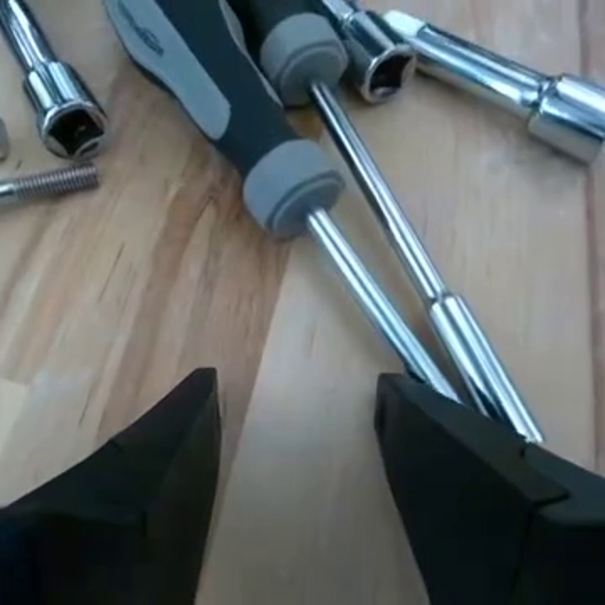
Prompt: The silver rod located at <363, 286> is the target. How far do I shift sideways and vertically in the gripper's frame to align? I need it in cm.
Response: The alignment correction needed for the silver rod located at <363, 286> in the end effector's frame is 1.2 cm right and 2.1 cm up.

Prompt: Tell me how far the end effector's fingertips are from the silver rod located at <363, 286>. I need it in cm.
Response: The silver rod located at <363, 286> lies roughly 2.5 cm from the fingertips.

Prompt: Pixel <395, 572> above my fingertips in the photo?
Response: No.

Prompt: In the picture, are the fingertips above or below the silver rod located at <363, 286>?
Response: The fingertips appear below the silver rod located at <363, 286> in the picture.

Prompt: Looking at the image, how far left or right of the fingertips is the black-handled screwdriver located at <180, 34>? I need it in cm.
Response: Centering the tool tip on the black-handled screwdriver located at <180, 34> calls for a sideways translation of 2.5 cm left.

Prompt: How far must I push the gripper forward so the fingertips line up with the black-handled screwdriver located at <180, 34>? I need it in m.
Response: The remaining forward travel before the fingers are even with the black-handled screwdriver located at <180, 34> is 0.030 m.

